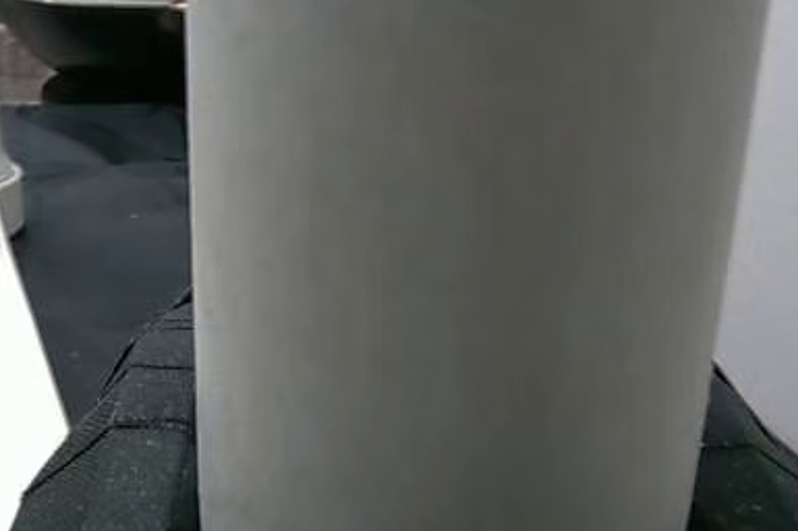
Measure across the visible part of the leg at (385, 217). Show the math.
Physical size ≈ 4.0 cm
Endpoints: (191, 217), (734, 217)
Size in the image = 734 - 191 = 543 px
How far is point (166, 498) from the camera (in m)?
0.061
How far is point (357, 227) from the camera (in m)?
0.054
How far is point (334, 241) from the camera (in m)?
0.054
